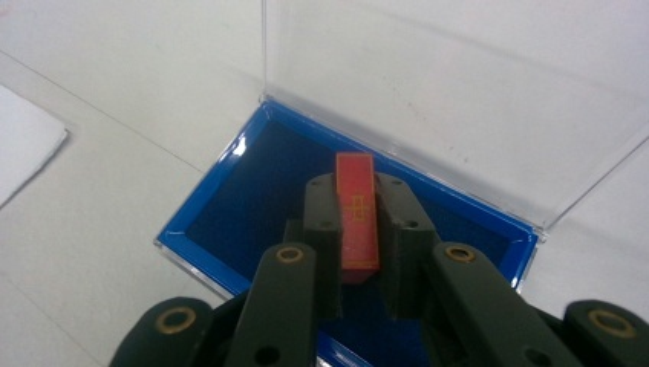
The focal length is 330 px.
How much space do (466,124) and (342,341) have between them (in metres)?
0.118

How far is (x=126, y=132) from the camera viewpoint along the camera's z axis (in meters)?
0.185

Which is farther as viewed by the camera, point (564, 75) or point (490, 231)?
point (564, 75)

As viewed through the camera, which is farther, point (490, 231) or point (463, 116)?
point (463, 116)

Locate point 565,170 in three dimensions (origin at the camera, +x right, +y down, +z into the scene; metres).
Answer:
(0.112, -0.006, 0.153)

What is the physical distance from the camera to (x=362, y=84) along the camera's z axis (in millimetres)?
182

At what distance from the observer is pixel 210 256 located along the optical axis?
0.137 m

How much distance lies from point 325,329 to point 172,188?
0.339 feet

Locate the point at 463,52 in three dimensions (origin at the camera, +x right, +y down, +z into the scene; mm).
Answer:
(77, -72, 184)

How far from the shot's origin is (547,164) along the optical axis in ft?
0.509

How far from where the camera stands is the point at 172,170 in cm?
17.2

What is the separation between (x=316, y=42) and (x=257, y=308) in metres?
0.176

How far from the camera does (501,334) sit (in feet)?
0.162

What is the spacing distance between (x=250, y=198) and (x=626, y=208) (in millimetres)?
164

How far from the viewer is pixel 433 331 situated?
2.78 inches

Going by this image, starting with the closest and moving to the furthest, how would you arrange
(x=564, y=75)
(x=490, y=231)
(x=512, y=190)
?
(x=490, y=231), (x=512, y=190), (x=564, y=75)

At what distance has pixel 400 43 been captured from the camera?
0.191 m

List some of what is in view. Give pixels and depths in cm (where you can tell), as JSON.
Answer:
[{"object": "blue case", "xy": [253, 207], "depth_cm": 14.4}, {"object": "red block", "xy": [357, 219], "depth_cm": 9.2}, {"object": "clear lid", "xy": [459, 98]}]
